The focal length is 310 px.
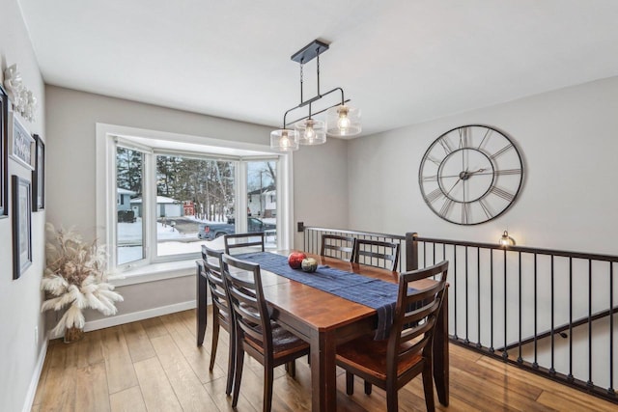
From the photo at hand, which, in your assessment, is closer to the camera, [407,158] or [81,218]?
[81,218]

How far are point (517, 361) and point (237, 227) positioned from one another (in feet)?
11.6

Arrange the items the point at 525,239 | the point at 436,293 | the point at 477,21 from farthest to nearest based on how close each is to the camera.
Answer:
the point at 525,239 > the point at 477,21 > the point at 436,293

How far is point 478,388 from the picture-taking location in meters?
2.08

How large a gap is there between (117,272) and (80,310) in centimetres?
43

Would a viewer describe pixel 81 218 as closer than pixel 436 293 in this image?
No

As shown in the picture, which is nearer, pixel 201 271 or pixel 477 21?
pixel 477 21

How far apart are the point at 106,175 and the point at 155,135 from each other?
2.16 ft

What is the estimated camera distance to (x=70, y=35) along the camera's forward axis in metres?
2.05

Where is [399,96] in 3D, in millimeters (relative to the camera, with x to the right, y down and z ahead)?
(971, -1174, 3283)

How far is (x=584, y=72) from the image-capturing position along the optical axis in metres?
2.68

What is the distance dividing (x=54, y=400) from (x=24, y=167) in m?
1.53

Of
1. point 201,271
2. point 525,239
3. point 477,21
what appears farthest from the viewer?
point 525,239

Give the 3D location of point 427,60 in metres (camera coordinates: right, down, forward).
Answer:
(0.95, -1.17, 2.46)

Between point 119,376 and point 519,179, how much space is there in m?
4.18

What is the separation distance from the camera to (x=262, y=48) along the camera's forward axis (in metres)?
2.24

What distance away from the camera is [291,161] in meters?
4.57

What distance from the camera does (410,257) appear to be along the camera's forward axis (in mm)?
2805

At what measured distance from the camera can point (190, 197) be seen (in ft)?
13.6

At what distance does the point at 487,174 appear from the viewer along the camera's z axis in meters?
3.61

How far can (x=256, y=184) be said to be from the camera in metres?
4.63

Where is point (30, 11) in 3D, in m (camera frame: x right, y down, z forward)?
(-1.64, -1.15, 1.80)

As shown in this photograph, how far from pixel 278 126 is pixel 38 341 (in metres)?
3.43
